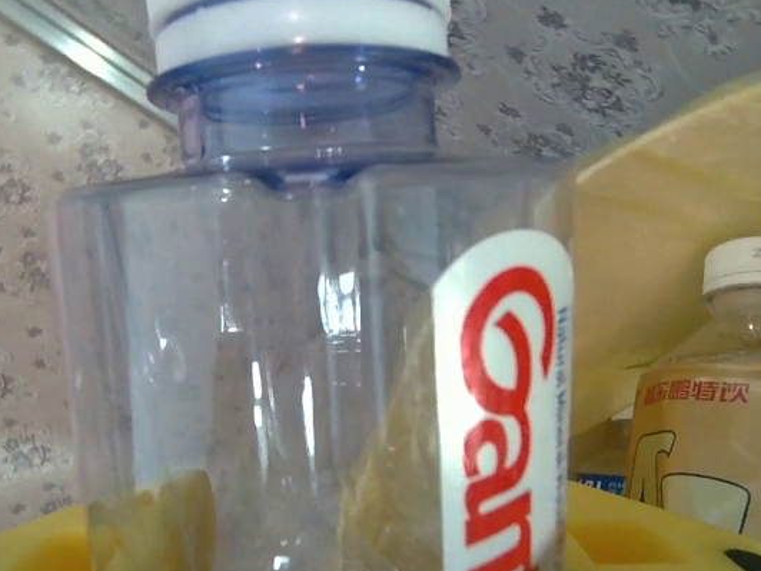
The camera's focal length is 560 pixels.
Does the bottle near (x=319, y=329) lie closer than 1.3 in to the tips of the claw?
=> no
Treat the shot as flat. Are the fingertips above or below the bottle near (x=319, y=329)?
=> below
